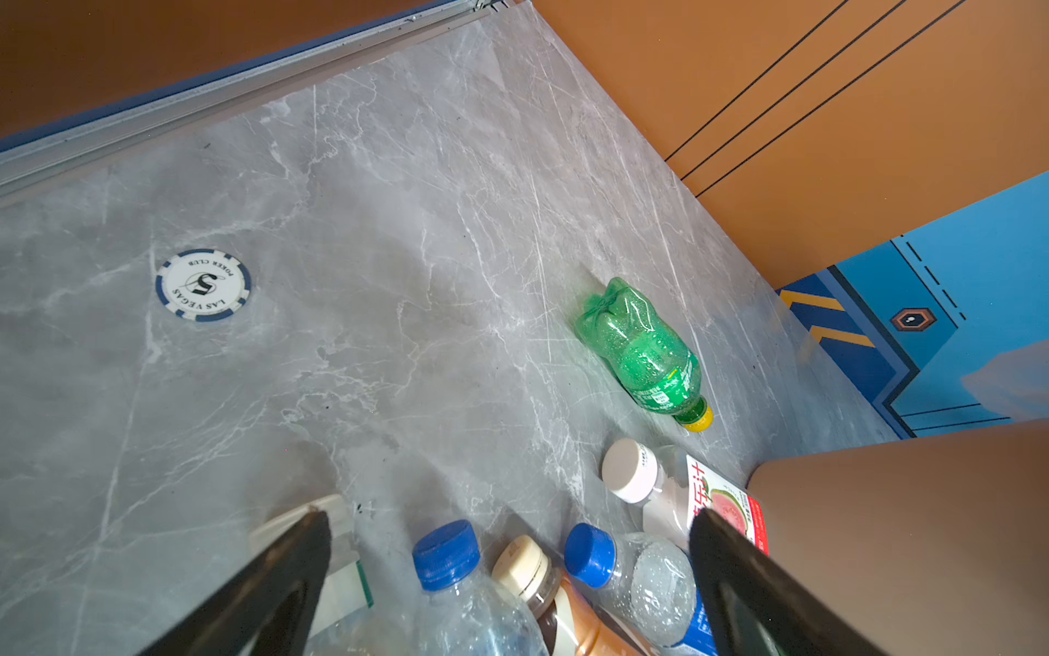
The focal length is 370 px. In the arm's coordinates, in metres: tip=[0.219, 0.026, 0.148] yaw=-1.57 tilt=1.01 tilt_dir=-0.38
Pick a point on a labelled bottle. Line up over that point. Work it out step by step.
Labelled bottle: at (657, 479)
Where the gripper would land: (377, 521)
Error right in the picture ≈ 0.185 m
Error up in the picture ≈ 0.022 m
Picture right, in the arm's axes = (cos(yaw), sin(yaw)) = (cos(-1.57), sin(-1.57)) = (0.001, -1.000)
Picture up, in the arm's axes = (-sin(yaw), cos(yaw)) = (1.000, 0.001)
Move = error right × picture right + error up × picture up = 0.185 × (0.001, -1.000) + 0.022 × (1.000, 0.001) = (0.022, -0.185) m
Target = tip + move = (0.219, 0.026) + (0.022, -0.185) = (0.241, -0.159) m
Distance to move = √(0.022² + (-0.185)²) = 0.186 m
Lined up already (within 0.02 m)? 0.186 ≥ 0.02, so no
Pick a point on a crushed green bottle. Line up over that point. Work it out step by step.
Crushed green bottle: at (620, 326)
Where the gripper would land: (377, 521)
Error right in the picture ≈ 0.152 m
Error up in the picture ≈ 0.123 m
Picture right, in the arm's axes = (cos(yaw), sin(yaw)) = (cos(-1.57), sin(-1.57)) = (0.001, -1.000)
Picture up, in the arm's axes = (-sin(yaw), cos(yaw)) = (1.000, 0.001)
Move = error right × picture right + error up × picture up = 0.152 × (0.001, -1.000) + 0.123 × (1.000, 0.001) = (0.123, -0.152) m
Target = tip + move = (0.219, 0.026) + (0.123, -0.152) = (0.342, -0.126) m
Distance to move = √(0.123² + (-0.152)²) = 0.196 m
Lined up already (within 0.02 m)? 0.196 ≥ 0.02, so no
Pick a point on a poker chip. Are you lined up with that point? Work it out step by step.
Poker chip: at (202, 281)
Where the gripper would land: (377, 521)
Error right in the picture ≈ -0.109 m
Error up in the picture ≈ 0.112 m
Picture right, in the arm's axes = (cos(yaw), sin(yaw)) = (cos(-1.57), sin(-1.57)) = (0.001, -1.000)
Picture up, in the arm's axes = (-sin(yaw), cos(yaw)) = (1.000, 0.001)
Move = error right × picture right + error up × picture up = -0.109 × (0.001, -1.000) + 0.112 × (1.000, 0.001) = (0.112, 0.109) m
Target = tip + move = (0.219, 0.026) + (0.112, 0.109) = (0.331, 0.135) m
Distance to move = √(0.112² + 0.109²) = 0.156 m
Lined up (within 0.02 m)? 0.156 ≥ 0.02, so no
